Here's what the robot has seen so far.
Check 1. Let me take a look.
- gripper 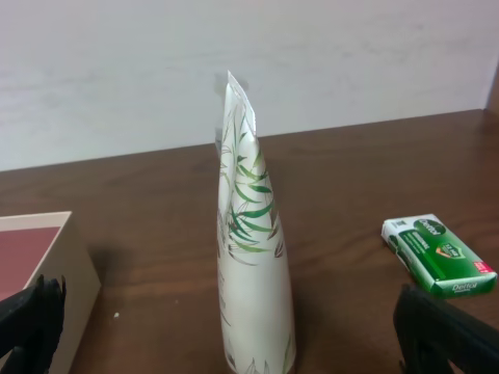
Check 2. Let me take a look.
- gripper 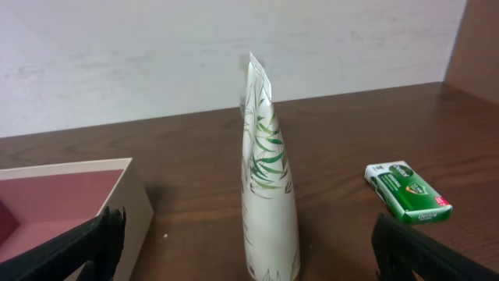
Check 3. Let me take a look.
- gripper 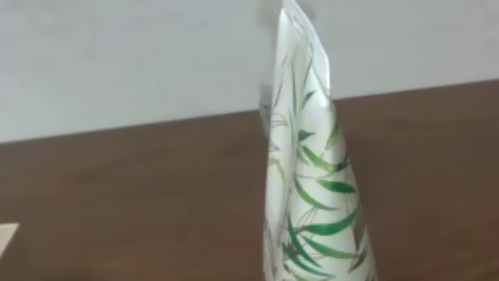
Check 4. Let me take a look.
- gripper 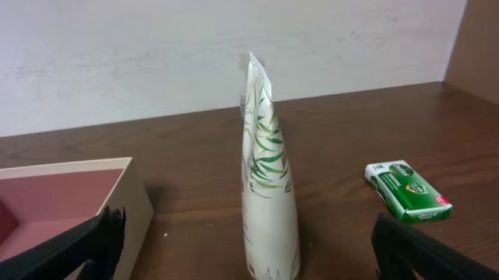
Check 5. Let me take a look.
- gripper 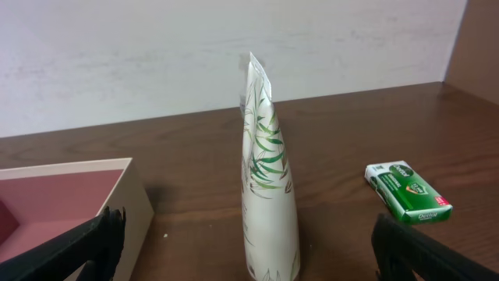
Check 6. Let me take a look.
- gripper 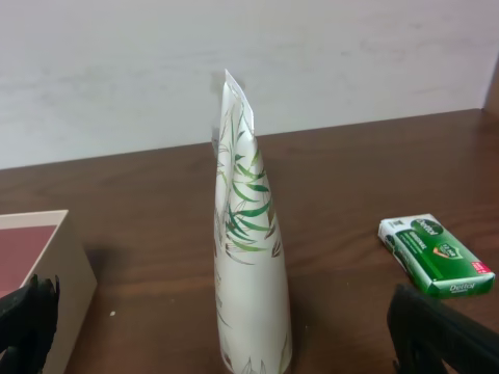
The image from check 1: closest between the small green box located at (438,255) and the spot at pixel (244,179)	the spot at pixel (244,179)
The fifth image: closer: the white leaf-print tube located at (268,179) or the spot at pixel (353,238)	the white leaf-print tube located at (268,179)
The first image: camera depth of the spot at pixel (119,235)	16 inches
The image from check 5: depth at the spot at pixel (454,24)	22 inches
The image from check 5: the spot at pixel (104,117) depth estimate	23 inches
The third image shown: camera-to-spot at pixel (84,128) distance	24 inches
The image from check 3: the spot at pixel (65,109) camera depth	24 inches
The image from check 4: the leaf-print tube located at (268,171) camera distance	7 inches
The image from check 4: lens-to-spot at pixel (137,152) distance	19 inches
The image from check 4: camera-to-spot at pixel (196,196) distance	14 inches
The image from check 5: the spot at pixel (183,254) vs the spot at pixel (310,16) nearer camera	the spot at pixel (183,254)
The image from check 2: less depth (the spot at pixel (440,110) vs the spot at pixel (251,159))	the spot at pixel (251,159)
